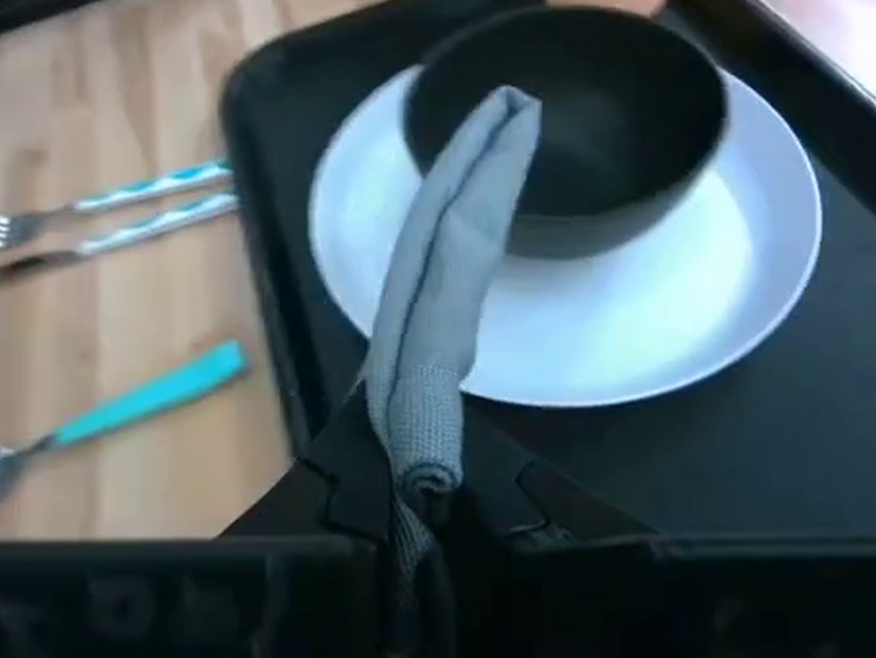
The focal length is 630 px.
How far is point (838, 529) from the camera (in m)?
0.251
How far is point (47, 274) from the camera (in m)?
0.424
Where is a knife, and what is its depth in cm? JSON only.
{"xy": [213, 205], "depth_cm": 41.7}
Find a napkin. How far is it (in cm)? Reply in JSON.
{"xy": [458, 222], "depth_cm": 11.0}
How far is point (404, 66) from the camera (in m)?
0.459
